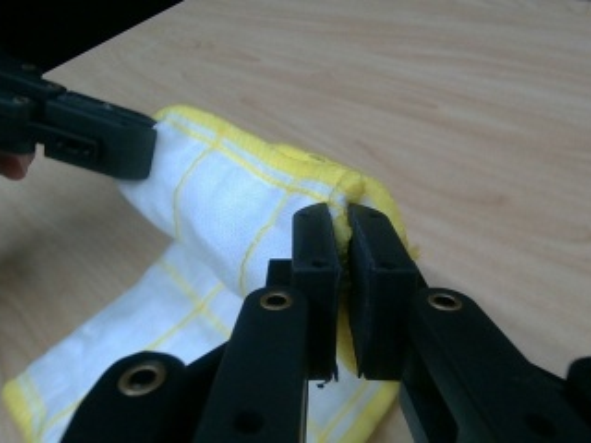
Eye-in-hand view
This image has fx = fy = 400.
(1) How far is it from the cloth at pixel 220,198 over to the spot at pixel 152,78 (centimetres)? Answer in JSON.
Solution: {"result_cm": 32}
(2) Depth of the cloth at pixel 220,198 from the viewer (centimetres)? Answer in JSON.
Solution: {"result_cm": 13}
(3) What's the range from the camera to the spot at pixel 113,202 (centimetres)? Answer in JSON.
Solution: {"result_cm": 27}
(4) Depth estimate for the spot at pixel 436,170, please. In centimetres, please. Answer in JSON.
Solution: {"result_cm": 23}
